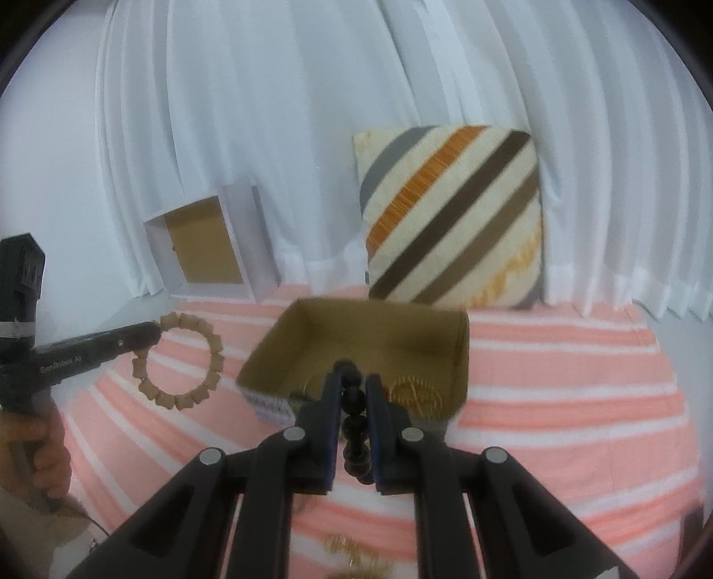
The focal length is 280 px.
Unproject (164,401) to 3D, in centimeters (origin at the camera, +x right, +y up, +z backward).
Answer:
(-16.0, -8.1, -18.4)

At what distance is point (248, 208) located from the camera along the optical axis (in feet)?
2.050

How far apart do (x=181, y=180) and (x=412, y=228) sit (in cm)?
73.4

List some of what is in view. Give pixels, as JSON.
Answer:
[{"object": "tan ring", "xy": [181, 361]}, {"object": "black round-bead bracelet", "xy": [354, 428]}]

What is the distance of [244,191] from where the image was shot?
59.9cm

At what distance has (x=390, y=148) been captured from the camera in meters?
0.483

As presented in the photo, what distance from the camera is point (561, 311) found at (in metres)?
0.467

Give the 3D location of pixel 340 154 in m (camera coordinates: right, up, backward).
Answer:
(-0.024, 0.338, -0.538)

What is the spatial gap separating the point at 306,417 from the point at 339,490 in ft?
0.845

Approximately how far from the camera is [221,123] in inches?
22.10

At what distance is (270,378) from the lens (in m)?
0.411

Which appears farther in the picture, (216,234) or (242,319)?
(216,234)

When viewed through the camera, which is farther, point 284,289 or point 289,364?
point 284,289

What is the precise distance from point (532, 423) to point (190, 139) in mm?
1022

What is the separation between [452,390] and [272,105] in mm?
686

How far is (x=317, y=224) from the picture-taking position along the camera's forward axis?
60.0 centimetres

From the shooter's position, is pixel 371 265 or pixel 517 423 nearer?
pixel 517 423

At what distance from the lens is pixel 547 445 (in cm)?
25.5
